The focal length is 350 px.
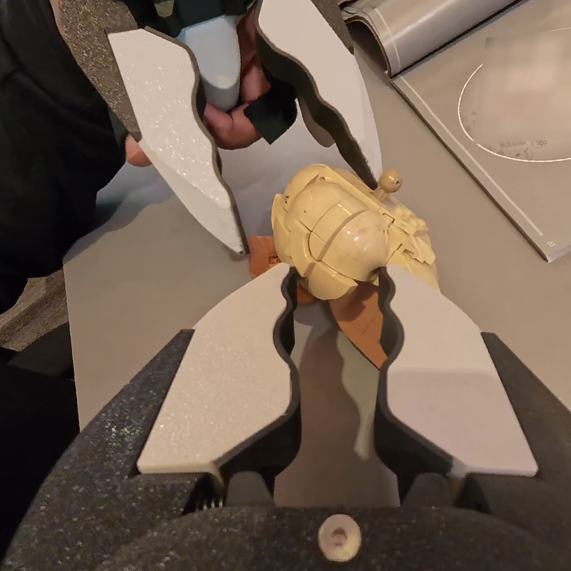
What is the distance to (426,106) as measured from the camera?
233 mm

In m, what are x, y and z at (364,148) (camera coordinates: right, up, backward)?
(0.035, 0.058, -0.150)

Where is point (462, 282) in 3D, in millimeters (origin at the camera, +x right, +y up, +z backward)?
(93, 1, -172)

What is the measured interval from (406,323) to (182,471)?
0.06 metres

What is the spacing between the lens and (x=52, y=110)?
0.26 meters

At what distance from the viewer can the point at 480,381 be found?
73mm

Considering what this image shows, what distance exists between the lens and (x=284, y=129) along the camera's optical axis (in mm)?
204

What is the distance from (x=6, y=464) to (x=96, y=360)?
74 millimetres

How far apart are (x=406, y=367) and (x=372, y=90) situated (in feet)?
0.86

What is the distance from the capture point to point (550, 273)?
0.15 meters

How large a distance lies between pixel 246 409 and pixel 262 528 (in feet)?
0.08

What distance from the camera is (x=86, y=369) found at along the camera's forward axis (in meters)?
0.28

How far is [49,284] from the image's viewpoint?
203.2cm

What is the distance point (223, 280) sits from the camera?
10.14 inches

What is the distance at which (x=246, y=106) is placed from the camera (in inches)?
7.96

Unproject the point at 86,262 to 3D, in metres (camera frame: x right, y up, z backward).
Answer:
(-0.171, 0.019, -0.349)
